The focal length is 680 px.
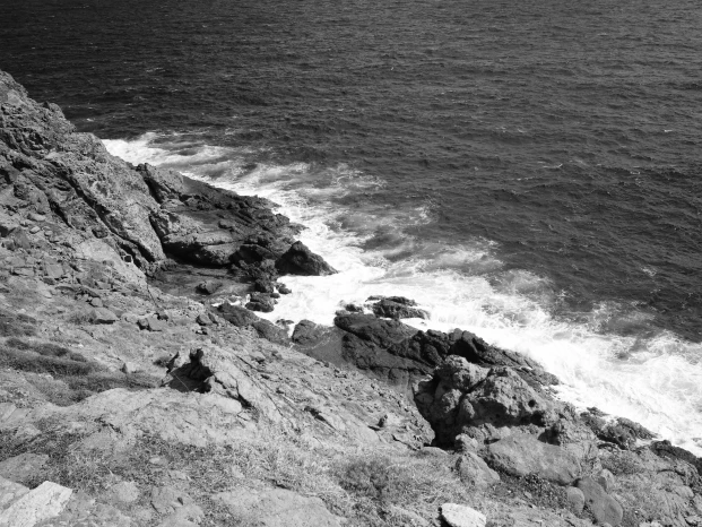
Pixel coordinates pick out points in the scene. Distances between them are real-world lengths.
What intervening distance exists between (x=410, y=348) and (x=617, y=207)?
23.9 metres

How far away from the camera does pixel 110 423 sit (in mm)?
17287

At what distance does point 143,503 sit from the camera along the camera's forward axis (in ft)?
48.1

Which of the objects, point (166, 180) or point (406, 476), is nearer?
point (406, 476)

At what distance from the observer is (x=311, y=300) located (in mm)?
40010

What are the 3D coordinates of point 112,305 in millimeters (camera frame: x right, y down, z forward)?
(-10544, 1876, 29868)

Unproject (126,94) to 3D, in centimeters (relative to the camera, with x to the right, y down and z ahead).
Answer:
(-2593, -1947, 7832)

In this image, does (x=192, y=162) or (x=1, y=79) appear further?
(x=192, y=162)

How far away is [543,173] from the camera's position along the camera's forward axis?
5547 cm

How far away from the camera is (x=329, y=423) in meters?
22.8

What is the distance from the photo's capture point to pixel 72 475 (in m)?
15.1

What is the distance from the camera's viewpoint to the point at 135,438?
56.1 feet

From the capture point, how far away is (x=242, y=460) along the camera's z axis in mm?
17423

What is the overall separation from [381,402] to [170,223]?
21.0 metres

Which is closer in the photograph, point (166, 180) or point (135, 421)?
point (135, 421)

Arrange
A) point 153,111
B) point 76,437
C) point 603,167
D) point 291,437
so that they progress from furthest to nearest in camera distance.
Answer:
1. point 153,111
2. point 603,167
3. point 291,437
4. point 76,437

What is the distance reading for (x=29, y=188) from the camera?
1404 inches

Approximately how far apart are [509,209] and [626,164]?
12.3 metres

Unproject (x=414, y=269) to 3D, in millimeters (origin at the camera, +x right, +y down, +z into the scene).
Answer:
(4128, 408, 43980)

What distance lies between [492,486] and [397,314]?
1854cm

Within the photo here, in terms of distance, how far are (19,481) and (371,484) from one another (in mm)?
8725

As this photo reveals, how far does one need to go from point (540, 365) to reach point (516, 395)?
10748mm

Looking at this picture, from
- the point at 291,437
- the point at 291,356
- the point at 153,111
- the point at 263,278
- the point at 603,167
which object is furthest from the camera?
the point at 153,111
